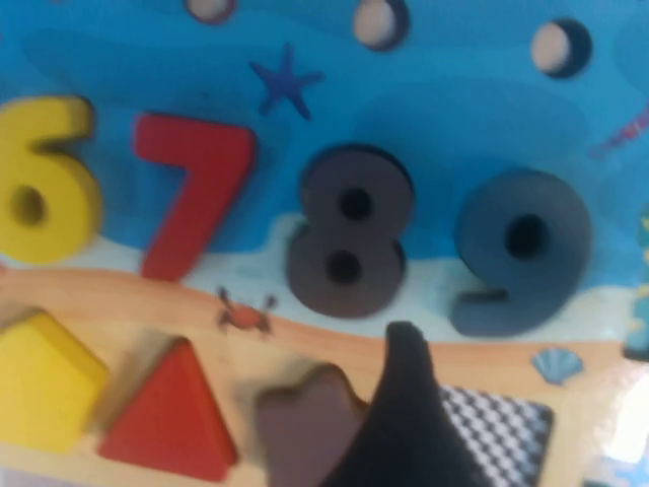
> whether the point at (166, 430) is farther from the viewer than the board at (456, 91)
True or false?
True
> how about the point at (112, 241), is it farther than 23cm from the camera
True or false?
False
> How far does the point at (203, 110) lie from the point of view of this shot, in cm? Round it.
Estimated at 14cm.
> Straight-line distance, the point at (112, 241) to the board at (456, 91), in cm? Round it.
Around 9cm.
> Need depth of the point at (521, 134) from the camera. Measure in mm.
I'd estimate 140mm.
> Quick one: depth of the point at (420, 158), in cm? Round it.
It's about 14cm away.
